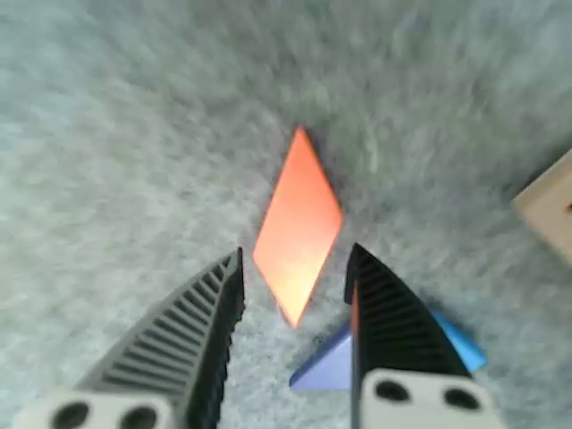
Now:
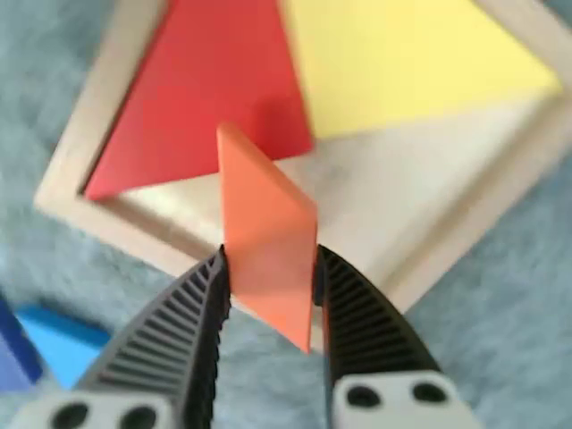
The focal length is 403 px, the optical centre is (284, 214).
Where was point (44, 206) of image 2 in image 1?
[524, 216]
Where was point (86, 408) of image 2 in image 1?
on the gripper
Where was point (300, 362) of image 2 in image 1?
out of view
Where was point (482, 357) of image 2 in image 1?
out of view
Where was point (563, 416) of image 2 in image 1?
out of view
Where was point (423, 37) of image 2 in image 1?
out of view
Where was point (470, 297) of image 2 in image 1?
out of view
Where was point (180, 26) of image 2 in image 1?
out of view
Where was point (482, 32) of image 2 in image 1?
out of view
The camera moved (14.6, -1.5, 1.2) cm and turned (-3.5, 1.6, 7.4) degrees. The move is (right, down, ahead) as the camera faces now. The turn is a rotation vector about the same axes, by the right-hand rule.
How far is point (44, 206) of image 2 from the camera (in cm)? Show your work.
Same point in image 1: (524, 216)
Lens distortion: small
Corrected for the turn = (524, 216) rotated by (3.5, -1.6, -7.4) degrees = (507, 162)
Parallax in x = 507 - 44 = 463 px
Pixels from centre = 507 - 284 = 223 px
Depth = (focal length * move right - pixels from centre * move ahead) / parallax = (403 * 14.6 - 223 * 1.2) / 463 = (5883.8 - 267.6) / 463 = 5616.2 / 463 = 12.1 cm
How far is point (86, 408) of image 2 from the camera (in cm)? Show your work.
Same point in image 1: it moves with the camera, so can't triangulate
Estimated depth: about 7.0 cm
